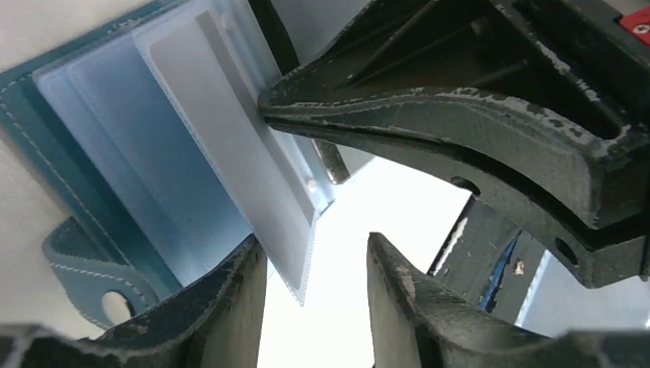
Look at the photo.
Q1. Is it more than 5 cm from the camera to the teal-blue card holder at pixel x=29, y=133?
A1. yep

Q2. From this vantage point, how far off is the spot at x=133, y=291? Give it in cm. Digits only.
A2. 10.1

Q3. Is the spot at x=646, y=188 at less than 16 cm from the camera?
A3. yep

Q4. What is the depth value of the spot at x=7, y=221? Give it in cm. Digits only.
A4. 11.8

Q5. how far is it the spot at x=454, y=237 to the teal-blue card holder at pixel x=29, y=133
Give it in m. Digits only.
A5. 0.228

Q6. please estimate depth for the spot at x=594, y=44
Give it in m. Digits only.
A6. 0.086

